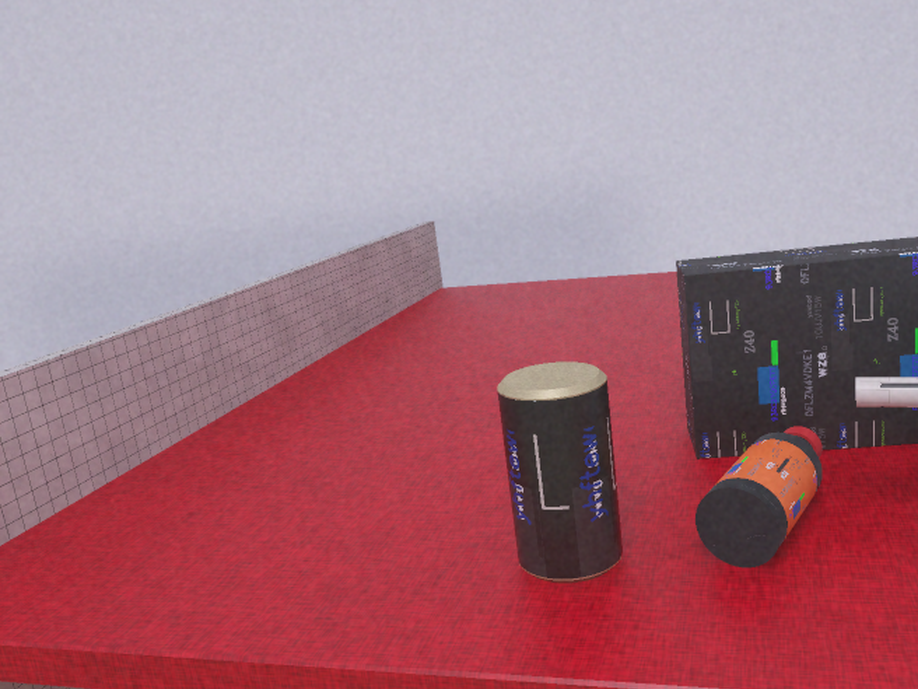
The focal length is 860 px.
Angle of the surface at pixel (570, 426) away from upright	0°
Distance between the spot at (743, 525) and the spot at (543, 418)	135 millimetres
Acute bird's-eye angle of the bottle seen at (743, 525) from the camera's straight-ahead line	38°
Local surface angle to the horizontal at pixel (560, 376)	0°
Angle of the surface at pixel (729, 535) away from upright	0°
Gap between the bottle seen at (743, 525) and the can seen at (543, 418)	46 millimetres
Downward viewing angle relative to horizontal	13°
